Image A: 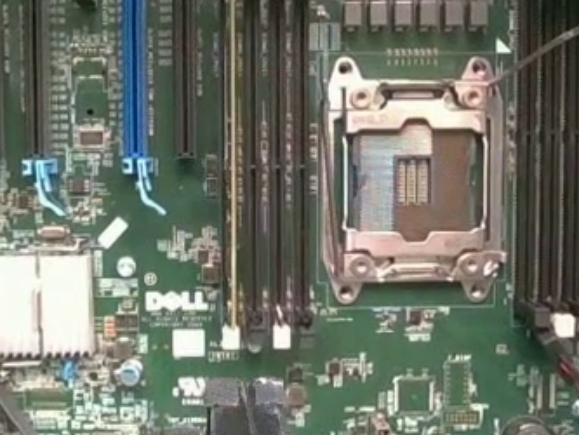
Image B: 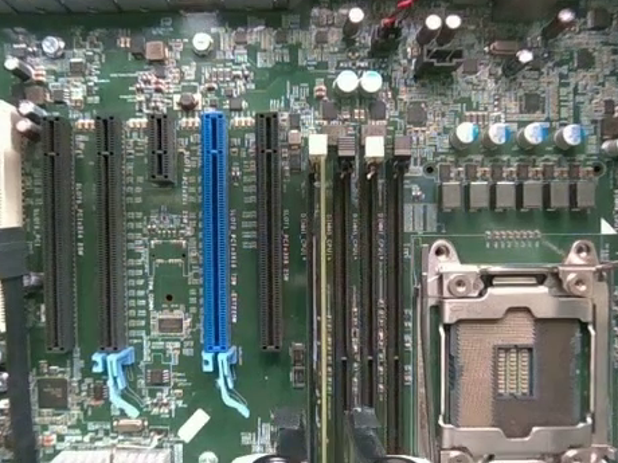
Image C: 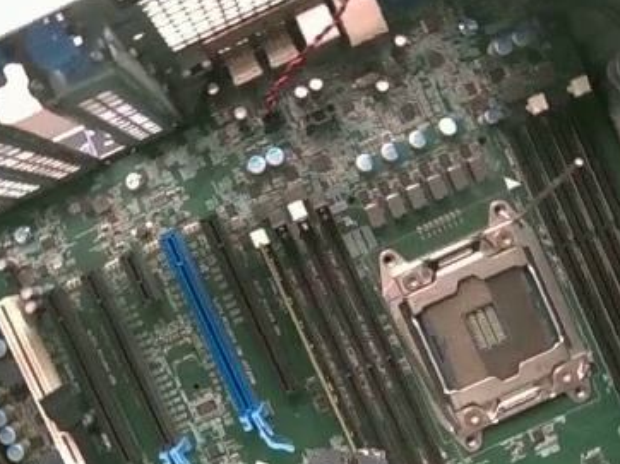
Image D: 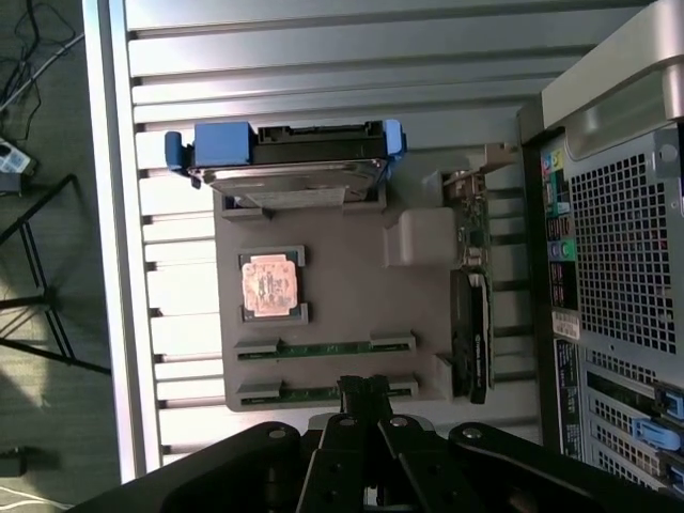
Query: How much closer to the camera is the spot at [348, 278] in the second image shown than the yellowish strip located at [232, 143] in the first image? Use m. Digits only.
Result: 0.072
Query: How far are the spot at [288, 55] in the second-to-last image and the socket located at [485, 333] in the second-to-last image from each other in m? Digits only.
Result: 0.155
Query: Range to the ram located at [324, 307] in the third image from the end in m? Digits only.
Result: 0.203
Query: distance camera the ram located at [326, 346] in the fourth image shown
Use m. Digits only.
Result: 0.348
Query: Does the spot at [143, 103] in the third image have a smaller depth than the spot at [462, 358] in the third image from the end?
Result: No
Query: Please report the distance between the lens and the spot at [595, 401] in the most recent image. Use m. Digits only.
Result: 0.328
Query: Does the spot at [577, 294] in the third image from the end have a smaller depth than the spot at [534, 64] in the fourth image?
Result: Yes
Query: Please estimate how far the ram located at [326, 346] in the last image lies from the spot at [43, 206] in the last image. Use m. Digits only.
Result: 1.216
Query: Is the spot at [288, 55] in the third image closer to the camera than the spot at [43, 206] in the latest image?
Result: Yes
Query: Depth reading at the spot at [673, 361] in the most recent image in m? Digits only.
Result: 0.223
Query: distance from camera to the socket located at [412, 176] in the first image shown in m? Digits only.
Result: 0.296
